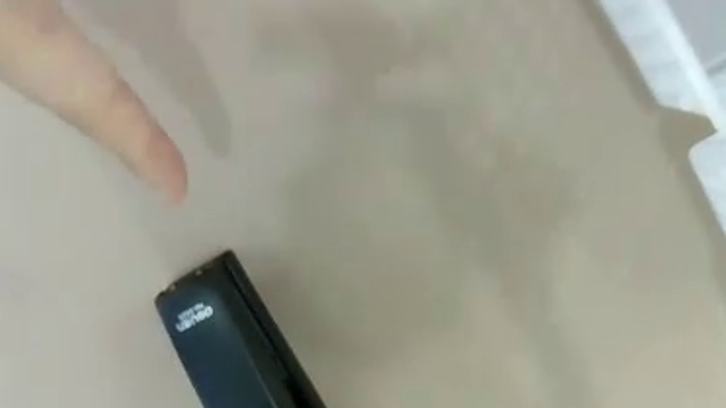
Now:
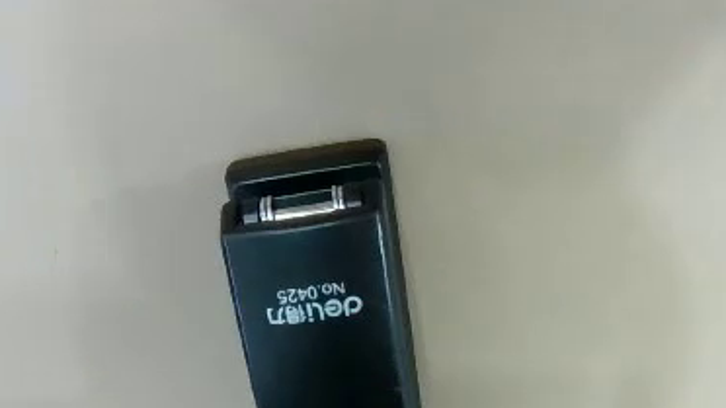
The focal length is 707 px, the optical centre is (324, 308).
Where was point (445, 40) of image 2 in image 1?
[194, 191]
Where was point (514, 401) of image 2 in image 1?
[312, 367]
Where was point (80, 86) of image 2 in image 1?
[52, 255]
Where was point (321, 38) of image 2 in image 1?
[142, 208]
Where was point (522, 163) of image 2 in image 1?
[253, 235]
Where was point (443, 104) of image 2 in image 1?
[204, 220]
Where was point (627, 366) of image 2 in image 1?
[373, 329]
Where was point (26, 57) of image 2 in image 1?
[27, 247]
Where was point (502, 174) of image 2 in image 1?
[246, 243]
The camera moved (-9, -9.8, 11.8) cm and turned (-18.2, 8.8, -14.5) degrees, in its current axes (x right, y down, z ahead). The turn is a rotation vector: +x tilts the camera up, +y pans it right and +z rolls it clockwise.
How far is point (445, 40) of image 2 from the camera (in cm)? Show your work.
Match in image 1: (194, 191)
Lens distortion: too large to triangulate
Estimated depth ≈ 12.1 cm
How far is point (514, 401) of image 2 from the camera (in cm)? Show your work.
Match in image 1: (312, 367)
Lens distortion: small
Without the rotation = (312, 367) rotated by (18.2, -8.8, 14.5) degrees = (215, 121)
Disparity in x = 215 − 514 = -299 px
Pixels from centre = 215 − 324 = -109 px
Depth = (focal length × move right − pixels from centre × move ahead) ÷ disparity = (707 × (-9) − (-109) × 11.8) ÷ (-299) = (-6363 − (-1286.2)) ÷ (-299) = -5076.8 ÷ (-299) = 17.0 cm
